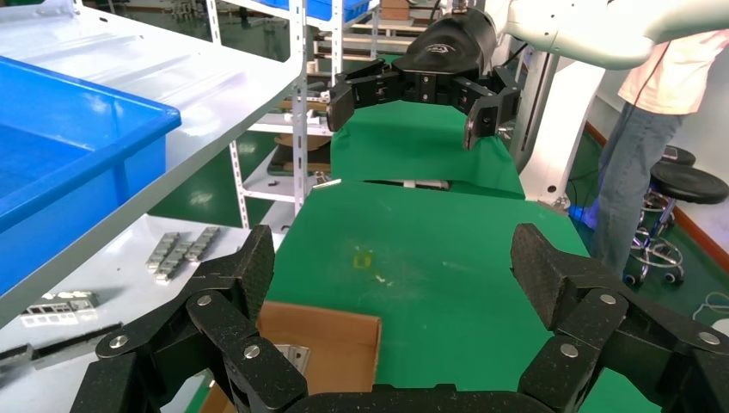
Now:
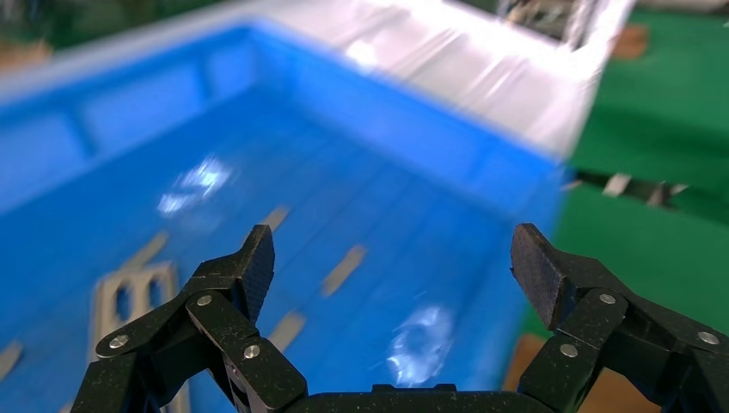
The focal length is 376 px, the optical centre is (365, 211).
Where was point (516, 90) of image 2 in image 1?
[221, 91]
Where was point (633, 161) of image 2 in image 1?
[414, 166]
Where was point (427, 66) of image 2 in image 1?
[134, 78]
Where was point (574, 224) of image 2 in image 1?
[340, 212]
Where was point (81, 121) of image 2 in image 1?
out of view
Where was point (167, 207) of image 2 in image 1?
out of view
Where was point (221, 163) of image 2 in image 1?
out of view
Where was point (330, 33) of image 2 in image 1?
[26, 56]
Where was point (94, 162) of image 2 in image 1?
out of view
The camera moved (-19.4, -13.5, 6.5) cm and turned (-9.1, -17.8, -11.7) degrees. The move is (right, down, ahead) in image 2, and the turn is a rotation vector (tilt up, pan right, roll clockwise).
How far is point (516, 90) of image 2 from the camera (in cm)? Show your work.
Match in image 1: (221, 91)
Lens distortion: small
With the camera's turn undone = (221, 91) rotated by (9.1, 17.8, 11.7) degrees = (371, 15)
Disparity in x = 371 - 516 = -145 px
Pixels from centre = 371 - 365 = 6 px
Depth = (focal length × move right - pixels from centre × move ahead) / disparity = (376 × (-19.4) - 6 × 6.5) / (-145) = (-7294.4 - 39) / (-145) = -7333.4 / (-145) = 50.6 cm
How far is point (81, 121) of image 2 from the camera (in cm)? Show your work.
Match in image 1: out of view, so can't triangulate
Depth ≈ 29.7 cm
